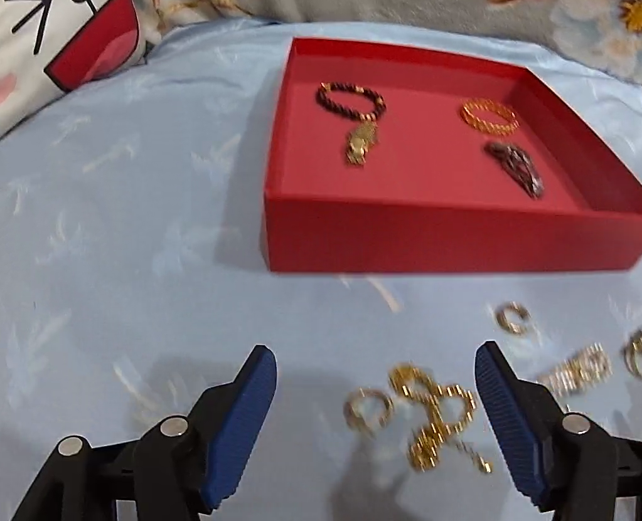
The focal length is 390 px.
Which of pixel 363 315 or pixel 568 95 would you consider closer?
pixel 363 315

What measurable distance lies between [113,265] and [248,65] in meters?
0.258

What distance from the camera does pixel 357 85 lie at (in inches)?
13.39

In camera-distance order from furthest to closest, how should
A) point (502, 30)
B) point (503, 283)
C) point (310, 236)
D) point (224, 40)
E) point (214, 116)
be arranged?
point (502, 30)
point (224, 40)
point (214, 116)
point (503, 283)
point (310, 236)

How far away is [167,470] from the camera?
0.207 feet

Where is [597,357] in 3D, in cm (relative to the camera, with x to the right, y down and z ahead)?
(13.8, 5.2, 15.4)

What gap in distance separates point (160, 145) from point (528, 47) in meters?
0.459

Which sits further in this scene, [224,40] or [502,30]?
[502,30]

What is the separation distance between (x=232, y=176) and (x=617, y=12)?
0.531m

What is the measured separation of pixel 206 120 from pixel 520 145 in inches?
10.71

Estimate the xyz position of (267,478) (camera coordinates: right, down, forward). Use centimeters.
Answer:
(-2.2, 7.9, 12.4)

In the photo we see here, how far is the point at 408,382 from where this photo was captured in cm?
15.3

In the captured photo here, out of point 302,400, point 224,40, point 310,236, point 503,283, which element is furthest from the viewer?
point 224,40

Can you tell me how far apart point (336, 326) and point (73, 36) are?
16.43 inches

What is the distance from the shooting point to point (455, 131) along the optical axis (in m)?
0.304

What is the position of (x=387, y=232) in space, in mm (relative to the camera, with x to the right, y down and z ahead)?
(30, -12, 170)

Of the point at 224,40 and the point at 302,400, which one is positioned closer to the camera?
the point at 302,400

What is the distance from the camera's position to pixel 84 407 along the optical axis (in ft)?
0.437

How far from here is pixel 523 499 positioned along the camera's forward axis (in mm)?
115

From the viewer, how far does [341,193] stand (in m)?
0.235

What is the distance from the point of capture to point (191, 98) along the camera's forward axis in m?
0.315

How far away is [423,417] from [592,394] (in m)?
0.089

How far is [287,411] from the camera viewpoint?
0.470 feet
